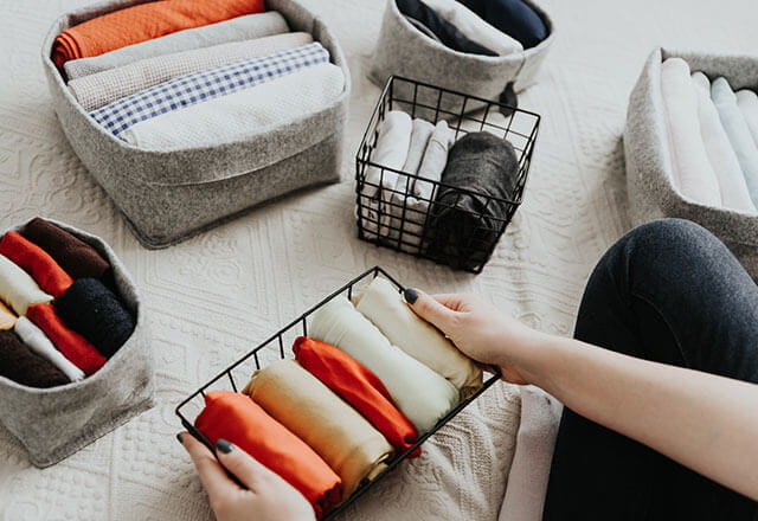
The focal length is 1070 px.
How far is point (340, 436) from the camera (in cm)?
103.9
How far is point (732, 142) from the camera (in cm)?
142.4
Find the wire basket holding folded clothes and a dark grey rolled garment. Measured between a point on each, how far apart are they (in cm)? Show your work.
Wire basket holding folded clothes: pixel (441, 201), depth ~ 127.9 cm
Dark grey rolled garment: pixel (471, 200), depth ~ 126.7 cm
Gap across the image ~ 3.6 cm
Depth gap = 127.9 - 126.7 = 1.2 cm
Distance = sqrt(gap across the image**2 + depth gap**2) = sqrt(3.6**2 + 1.2**2) = 3.8 cm
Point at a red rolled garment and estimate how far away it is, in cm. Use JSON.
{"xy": [269, 445], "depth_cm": 102.3}
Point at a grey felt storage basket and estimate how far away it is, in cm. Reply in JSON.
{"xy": [657, 154], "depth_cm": 133.9}
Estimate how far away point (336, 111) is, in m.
1.317
